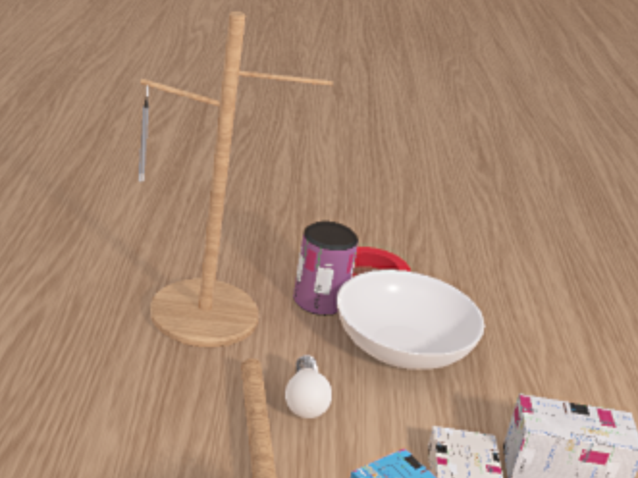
how far away is the bulb located at [307, 390] from the camera in this shot
A: 1.08 m B: 2.13 m
Answer: A
At what distance from the camera does the can located at [324, 266] appear?
A: 0.65 m B: 4.62 m C: 1.25 m D: 2.40 m
Answer: C
From the camera, how far is the box located at [467, 465]?
A: 0.11 m B: 1.03 m C: 0.23 m D: 0.48 m
Answer: B
is the spot at pixel [178, 326] closer than 1.8 m to the camera
A: No B: Yes
Answer: B
Let me know the depth of the spot at pixel [91, 116].
A: 1.75 m B: 3.45 m C: 0.89 m
Answer: A
How much distance lies between the bulb located at [307, 390] and the can located at [324, 266], point to point?
A: 0.22 m B: 0.12 m C: 0.07 m
Answer: A
Please report the distance between the lens and the spot at pixel [440, 457].
A: 0.18 m B: 1.04 m C: 0.58 m D: 0.32 m
Answer: B
Need to know if the spot at pixel [500, 135] is further from the camera than the spot at pixel [153, 236].
A: No B: Yes
Answer: B
